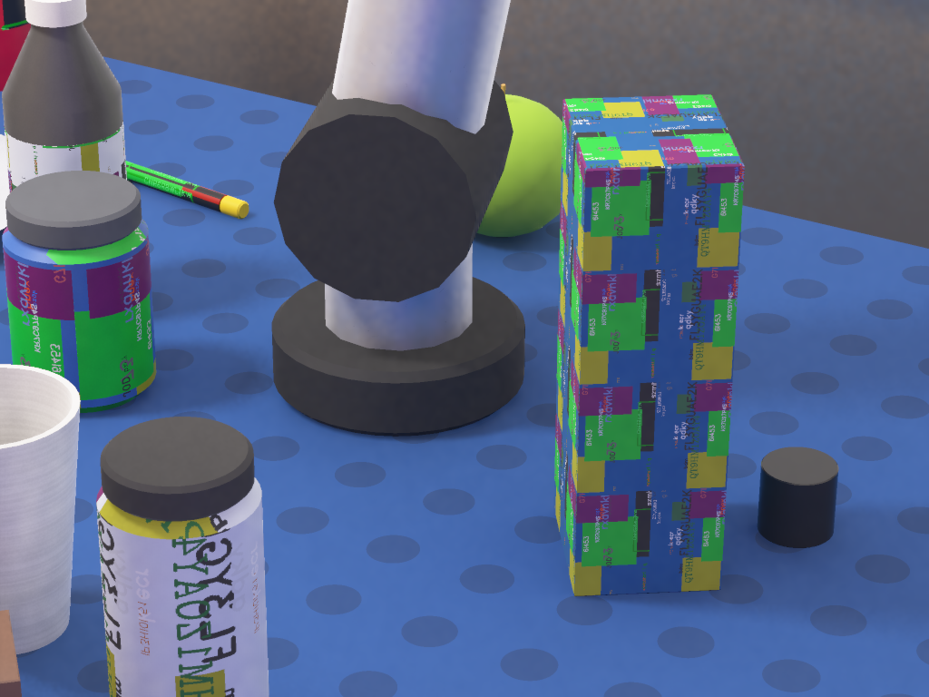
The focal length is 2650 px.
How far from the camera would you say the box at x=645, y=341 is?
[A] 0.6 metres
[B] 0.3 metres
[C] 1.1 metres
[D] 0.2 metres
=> C
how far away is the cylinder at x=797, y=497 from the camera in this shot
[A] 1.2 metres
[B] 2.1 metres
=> A
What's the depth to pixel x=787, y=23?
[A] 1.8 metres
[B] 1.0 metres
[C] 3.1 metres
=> A
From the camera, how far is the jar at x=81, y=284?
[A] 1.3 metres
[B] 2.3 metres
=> A
